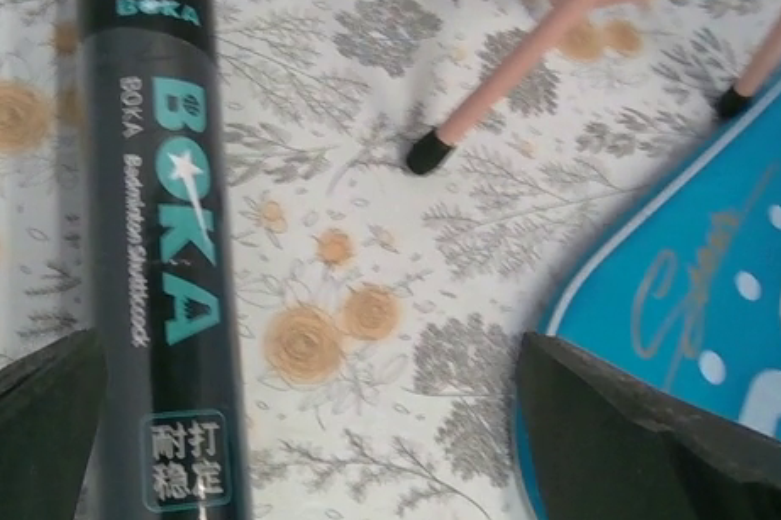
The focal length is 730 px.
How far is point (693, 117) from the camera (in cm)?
49.9
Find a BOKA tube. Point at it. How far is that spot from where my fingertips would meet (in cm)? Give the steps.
Where the fingertips would meet: at (311, 352), depth ≈ 14.9 cm
BOKA tube: at (168, 270), depth ≈ 28.9 cm
Ahead = object depth - fingertip depth = 28.9 - 14.9 = 14.0 cm
Right of the fingertips ≈ -5.9 cm
Down from the fingertips ≈ -1.5 cm
Total distance = sqrt(ahead^2 + right^2 + down^2) = sqrt(14.0^2 + (-5.9)^2 + (-1.5)^2) = 15.3 cm
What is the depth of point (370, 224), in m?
0.396
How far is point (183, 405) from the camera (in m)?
0.278
